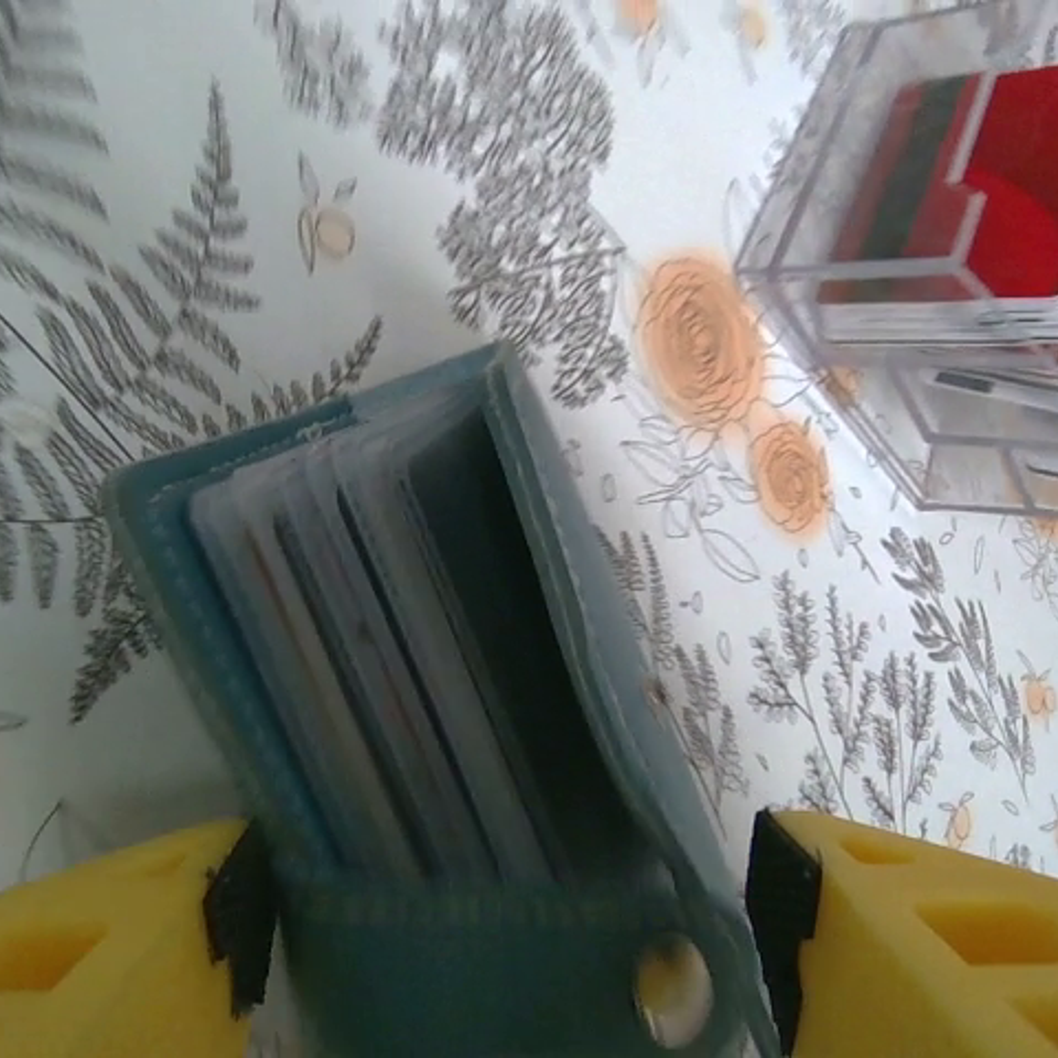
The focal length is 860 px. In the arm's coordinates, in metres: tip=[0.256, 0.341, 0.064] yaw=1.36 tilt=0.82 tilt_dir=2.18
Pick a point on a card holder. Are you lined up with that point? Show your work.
Card holder: at (437, 968)
Spot straight below the gripper: (315, 791)
Error right in the picture ≈ -0.008 m (measured parallel to the ground, though from here the point appears right of the landing spot)
Error up in the picture ≈ -0.011 m
Picture right, in the arm's axes = (cos(yaw), sin(yaw)) = (cos(1.36), sin(1.36)) = (0.209, 0.978)
Picture up, in the arm's axes = (-sin(yaw), cos(yaw)) = (-0.978, 0.209)
Move = error right × picture right + error up × picture up = -0.008 × (0.209, 0.978) + (-0.011) × (-0.978, 0.209) = (0.009, -0.010) m
Target = tip + move = (0.256, 0.341) + (0.009, -0.010) = (0.265, 0.331) m
Length of the move = √(0.009² + (-0.010)²) = 0.013 m
Lined up (within 0.02 m)? 0.013 < 0.02, so yes
